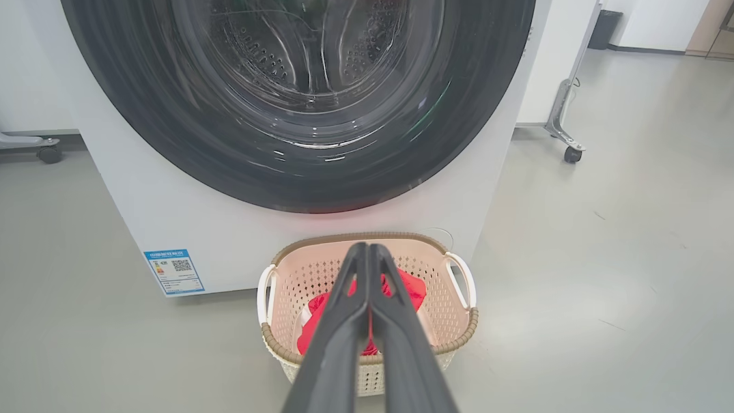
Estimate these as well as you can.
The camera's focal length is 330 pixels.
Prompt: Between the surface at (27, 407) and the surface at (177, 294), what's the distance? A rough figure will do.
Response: 0.21 m

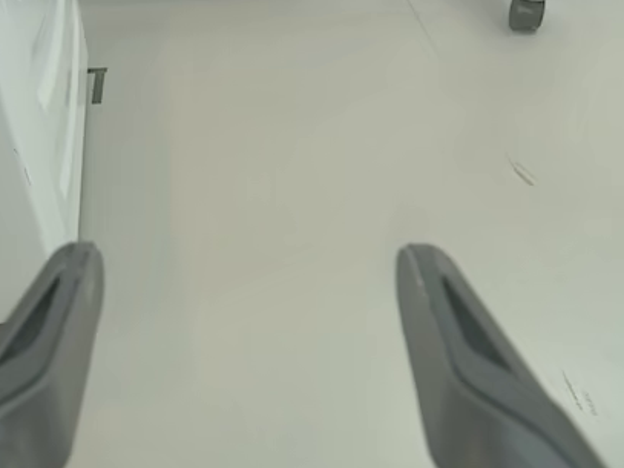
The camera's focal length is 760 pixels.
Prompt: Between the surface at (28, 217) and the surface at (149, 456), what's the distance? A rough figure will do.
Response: 0.20 m

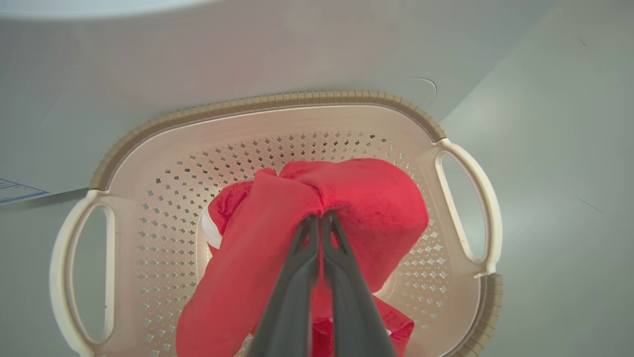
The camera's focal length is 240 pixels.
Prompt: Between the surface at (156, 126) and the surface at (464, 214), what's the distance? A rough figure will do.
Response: 0.43 m

